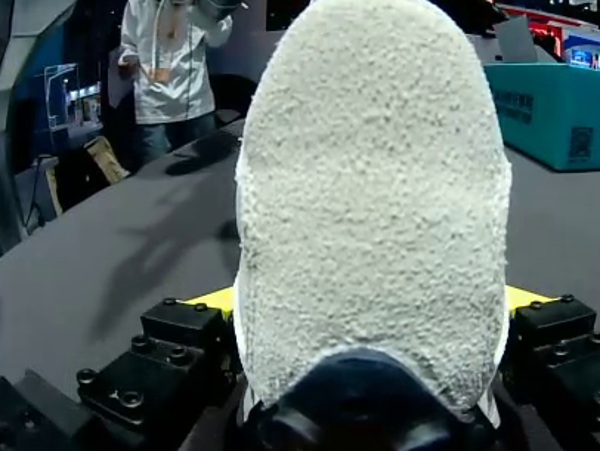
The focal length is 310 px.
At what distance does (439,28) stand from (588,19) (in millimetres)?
8563

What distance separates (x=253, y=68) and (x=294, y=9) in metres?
0.61

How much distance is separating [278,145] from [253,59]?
2659mm

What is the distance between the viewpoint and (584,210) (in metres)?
0.20

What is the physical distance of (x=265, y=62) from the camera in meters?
2.33

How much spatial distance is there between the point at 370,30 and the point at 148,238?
255 mm

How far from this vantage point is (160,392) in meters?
0.05

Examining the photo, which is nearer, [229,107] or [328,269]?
[328,269]

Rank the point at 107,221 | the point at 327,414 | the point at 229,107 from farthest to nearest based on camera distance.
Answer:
the point at 229,107
the point at 107,221
the point at 327,414

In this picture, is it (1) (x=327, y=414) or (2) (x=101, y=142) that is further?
(2) (x=101, y=142)

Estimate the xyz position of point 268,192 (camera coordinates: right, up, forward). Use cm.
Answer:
(-0.7, 0.7, 6.4)

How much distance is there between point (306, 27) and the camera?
57 mm

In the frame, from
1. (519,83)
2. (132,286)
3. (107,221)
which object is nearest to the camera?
(132,286)

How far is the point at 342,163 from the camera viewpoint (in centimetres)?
5.9

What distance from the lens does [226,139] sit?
24.62 inches

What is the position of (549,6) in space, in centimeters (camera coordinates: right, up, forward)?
(530.4, 471.6, 395.9)

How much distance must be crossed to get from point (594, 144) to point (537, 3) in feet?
25.05

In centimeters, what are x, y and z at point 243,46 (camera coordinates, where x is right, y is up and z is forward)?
(-54.2, 144.4, 229.2)

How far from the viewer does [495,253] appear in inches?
2.18

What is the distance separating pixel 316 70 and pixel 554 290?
176mm

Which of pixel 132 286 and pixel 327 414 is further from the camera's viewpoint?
pixel 132 286

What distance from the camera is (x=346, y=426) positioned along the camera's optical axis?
4.9cm

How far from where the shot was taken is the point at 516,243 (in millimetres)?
186
